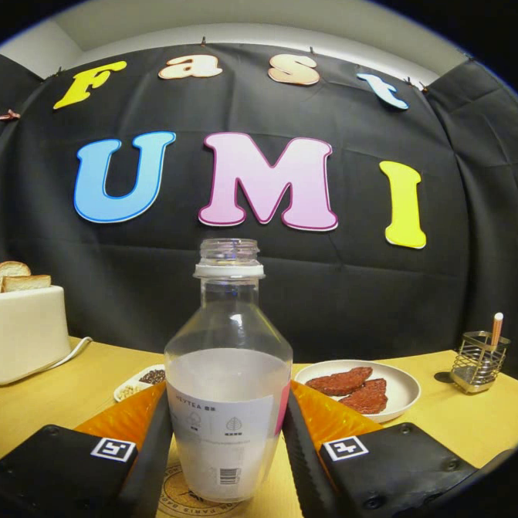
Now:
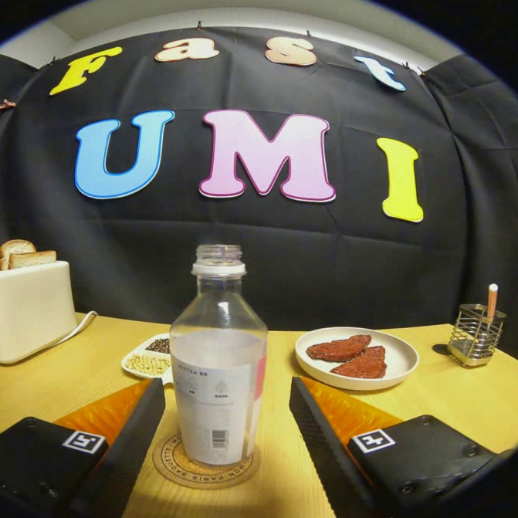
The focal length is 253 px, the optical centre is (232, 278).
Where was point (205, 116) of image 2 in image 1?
[207, 138]
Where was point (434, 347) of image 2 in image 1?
[436, 376]
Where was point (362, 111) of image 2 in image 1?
[365, 132]
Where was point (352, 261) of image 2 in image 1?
[353, 290]
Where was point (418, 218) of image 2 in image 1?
[421, 244]
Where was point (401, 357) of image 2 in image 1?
[403, 389]
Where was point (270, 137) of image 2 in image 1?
[272, 162]
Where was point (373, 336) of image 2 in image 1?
[374, 368]
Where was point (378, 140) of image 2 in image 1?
[381, 164]
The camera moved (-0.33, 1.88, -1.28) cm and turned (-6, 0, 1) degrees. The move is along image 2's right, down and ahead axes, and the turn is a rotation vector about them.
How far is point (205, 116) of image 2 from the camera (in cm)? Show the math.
In image 1: (207, 138)
Lens distortion: too large to triangulate
Estimated depth ≈ 54.3 cm
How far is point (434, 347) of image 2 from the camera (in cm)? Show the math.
In image 1: (436, 376)
Lens distortion: too large to triangulate
Estimated depth ≈ 35.8 cm
